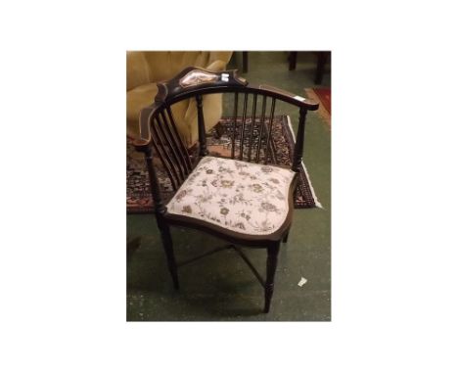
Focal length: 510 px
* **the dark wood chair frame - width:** 0.54 meters
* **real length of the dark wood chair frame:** 0.86 meters
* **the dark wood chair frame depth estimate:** 1.83 meters
